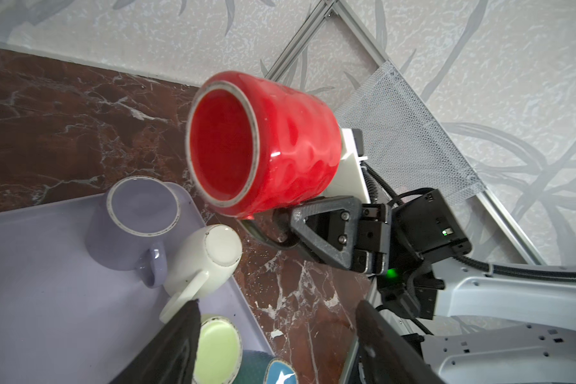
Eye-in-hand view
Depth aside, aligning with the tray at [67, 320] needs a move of 8.6in to the left and 4.8in down.
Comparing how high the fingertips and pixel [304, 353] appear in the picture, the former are higher.
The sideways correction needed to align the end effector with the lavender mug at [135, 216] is 6.1in to the left.
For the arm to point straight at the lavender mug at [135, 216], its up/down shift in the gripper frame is 1.6in down.
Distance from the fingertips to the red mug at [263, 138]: 3.0in.
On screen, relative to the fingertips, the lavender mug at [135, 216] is higher.
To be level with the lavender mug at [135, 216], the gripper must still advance 5.4in.
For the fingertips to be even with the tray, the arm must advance 3.3in.
